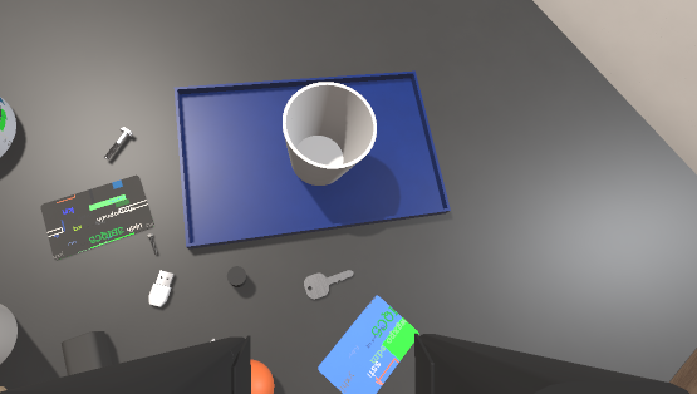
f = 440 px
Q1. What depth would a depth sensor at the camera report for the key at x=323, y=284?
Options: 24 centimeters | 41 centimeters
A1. 41 centimeters

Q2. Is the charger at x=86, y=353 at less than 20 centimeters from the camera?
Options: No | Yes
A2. No

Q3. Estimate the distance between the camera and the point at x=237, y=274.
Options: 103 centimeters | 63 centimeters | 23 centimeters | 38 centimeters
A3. 38 centimeters

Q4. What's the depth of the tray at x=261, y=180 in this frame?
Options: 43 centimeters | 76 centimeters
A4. 43 centimeters

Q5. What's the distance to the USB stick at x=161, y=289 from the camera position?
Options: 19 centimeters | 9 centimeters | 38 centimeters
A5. 38 centimeters

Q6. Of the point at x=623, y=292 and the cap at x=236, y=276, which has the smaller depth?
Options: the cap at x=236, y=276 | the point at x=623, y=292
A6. the cap at x=236, y=276

